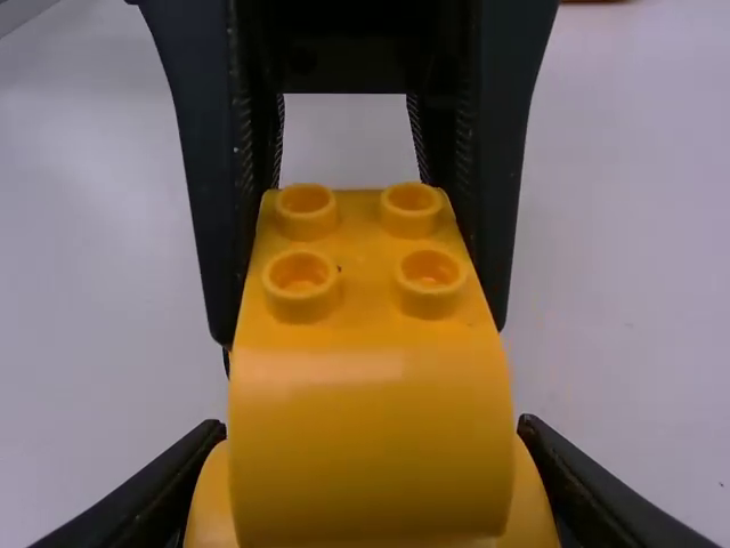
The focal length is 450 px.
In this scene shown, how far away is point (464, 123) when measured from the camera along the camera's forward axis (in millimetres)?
68

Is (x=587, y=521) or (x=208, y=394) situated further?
(x=208, y=394)

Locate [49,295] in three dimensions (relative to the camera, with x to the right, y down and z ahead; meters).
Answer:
(-0.103, 0.005, 0.144)

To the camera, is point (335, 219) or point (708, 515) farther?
point (708, 515)

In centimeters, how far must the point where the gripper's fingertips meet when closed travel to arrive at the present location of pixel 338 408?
4.7

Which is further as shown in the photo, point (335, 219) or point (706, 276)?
point (706, 276)

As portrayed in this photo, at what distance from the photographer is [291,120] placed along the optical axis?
22.1 centimetres

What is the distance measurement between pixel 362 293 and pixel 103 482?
3.42 inches

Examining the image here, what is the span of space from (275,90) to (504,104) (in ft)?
0.214

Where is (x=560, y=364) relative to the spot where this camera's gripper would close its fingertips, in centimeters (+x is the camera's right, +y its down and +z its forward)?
(5.3, -1.1, 2.8)

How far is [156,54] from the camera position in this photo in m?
0.289

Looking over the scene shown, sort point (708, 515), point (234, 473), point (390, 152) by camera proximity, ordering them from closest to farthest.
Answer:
point (234, 473), point (708, 515), point (390, 152)

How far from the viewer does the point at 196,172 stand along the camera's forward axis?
0.200ft

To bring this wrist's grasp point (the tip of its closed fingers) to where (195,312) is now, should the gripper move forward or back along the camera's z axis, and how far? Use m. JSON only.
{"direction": "forward", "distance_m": 0.043}

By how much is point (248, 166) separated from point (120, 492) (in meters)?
0.051

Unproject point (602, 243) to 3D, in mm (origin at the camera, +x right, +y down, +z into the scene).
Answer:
(83, -12, 156)

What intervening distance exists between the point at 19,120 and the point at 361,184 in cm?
18.7

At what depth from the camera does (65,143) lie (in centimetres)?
21.2

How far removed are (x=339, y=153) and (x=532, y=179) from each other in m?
0.083

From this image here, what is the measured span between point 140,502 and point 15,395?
86mm

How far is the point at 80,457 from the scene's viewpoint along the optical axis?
0.108 m

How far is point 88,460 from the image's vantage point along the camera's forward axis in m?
0.107

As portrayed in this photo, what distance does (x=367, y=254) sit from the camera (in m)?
0.067

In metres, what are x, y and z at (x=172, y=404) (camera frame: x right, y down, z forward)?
(-0.051, 0.033, 0.117)

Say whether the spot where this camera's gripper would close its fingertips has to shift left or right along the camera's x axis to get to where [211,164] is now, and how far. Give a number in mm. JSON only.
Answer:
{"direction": "left", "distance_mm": 22}

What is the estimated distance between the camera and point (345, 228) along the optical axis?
0.072 m

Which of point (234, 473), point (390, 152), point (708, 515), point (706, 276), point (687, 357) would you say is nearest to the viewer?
point (234, 473)
